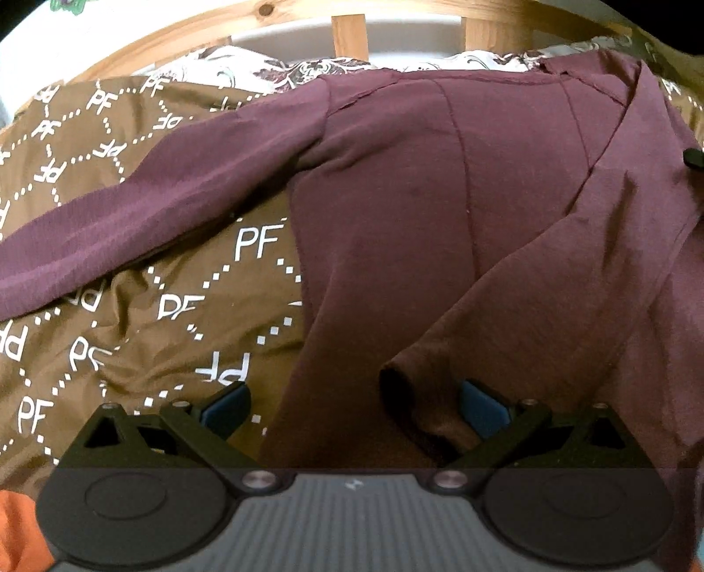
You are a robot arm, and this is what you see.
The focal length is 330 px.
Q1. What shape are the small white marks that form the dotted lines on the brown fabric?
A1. They are small squares.

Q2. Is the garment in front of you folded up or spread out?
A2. Spread out, with one sleeve folded across

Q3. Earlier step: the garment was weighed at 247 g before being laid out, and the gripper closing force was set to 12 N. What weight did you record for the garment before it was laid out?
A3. The garment's recorded weight was 247 g.

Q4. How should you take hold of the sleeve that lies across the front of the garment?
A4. Pinch the sleeve gently near its cuff and lift it slowly so the fabric underneath isn't dragged along.

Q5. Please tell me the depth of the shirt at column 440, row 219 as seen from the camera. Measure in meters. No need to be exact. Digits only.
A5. 0.21

